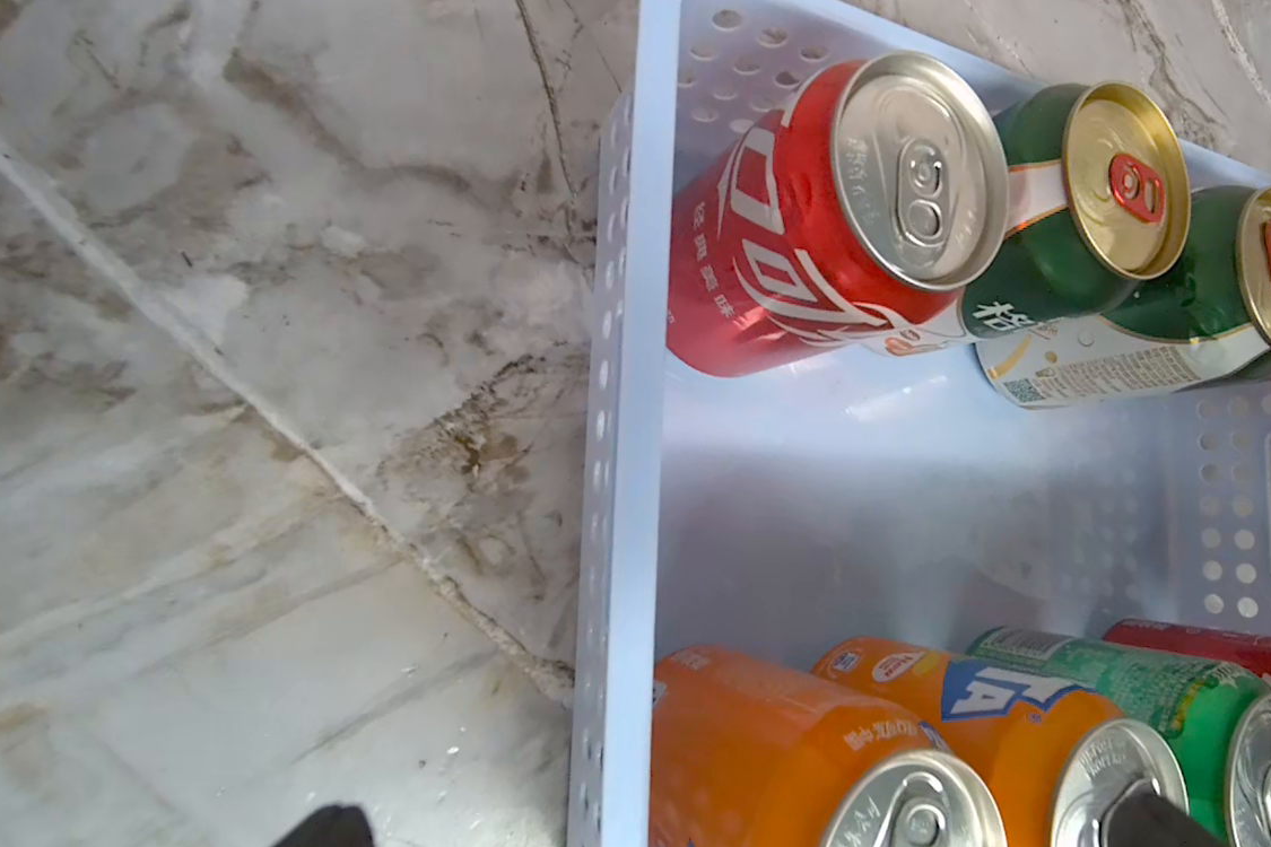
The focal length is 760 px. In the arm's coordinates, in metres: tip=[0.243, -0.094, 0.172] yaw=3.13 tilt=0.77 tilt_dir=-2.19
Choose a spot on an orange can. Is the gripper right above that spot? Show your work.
Orange can: at (824, 828)
Spot straight below the gripper: (488, 652)
Error right in the image ≈ 0.046 m
Error up in the image ≈ -0.020 m
Image right, in the arm's axes = (cos(yaw), sin(yaw)) = (cos(3.13), sin(3.13)) = (-1.000, 0.012)
Image up, in the arm's axes = (-sin(yaw), cos(yaw)) = (-0.012, -1.000)
Move = error right × image right + error up × image up = 0.046 × (-1.000, 0.012) + (-0.020) × (-0.012, -1.000) = (-0.046, 0.021) m
Goal = tip + move = (0.243, -0.094) + (-0.046, 0.021) = (0.197, -0.073) m
Distance to move = √((-0.046)² + 0.021²) = 0.051 m
Lined up (within 0.02 m)? 0.051 ≥ 0.02, so no
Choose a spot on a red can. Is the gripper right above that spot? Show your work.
Red can: at (838, 226)
Spot straight below the gripper: (488, 652)
Error right in the image ≈ 0.050 m
Error up in the image ≈ 0.099 m
Image right, in the arm's axes = (cos(yaw), sin(yaw)) = (cos(3.13), sin(3.13)) = (-1.000, 0.012)
Image up, in the arm's axes = (-sin(yaw), cos(yaw)) = (-0.012, -1.000)
Move = error right × image right + error up × image up = 0.050 × (-1.000, 0.012) + 0.099 × (-0.012, -1.000) = (-0.051, -0.098) m
Goal = tip + move = (0.243, -0.094) + (-0.051, -0.098) = (0.192, -0.192) m
Distance to move = √((-0.051)² + (-0.098)²) = 0.110 m
Lined up (within 0.02 m)? 0.110 ≥ 0.02, so no
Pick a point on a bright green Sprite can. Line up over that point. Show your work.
Bright green Sprite can: at (1245, 739)
Spot straight below the gripper: (488, 652)
Error right in the image ≈ 0.191 m
Error up in the image ≈ -0.021 m
Image right, in the arm's axes = (cos(yaw), sin(yaw)) = (cos(3.13), sin(3.13)) = (-1.000, 0.012)
Image up, in the arm's axes = (-sin(yaw), cos(yaw)) = (-0.012, -1.000)
Move = error right × image right + error up × image up = 0.191 × (-1.000, 0.012) + (-0.021) × (-0.012, -1.000) = (-0.191, 0.023) m
Goal = tip + move = (0.243, -0.094) + (-0.191, 0.023) = (0.052, -0.071) m
Distance to move = √((-0.191)² + 0.023²) = 0.192 m
Lined up before moving (within 0.02 m)? 0.192 ≥ 0.02, so no
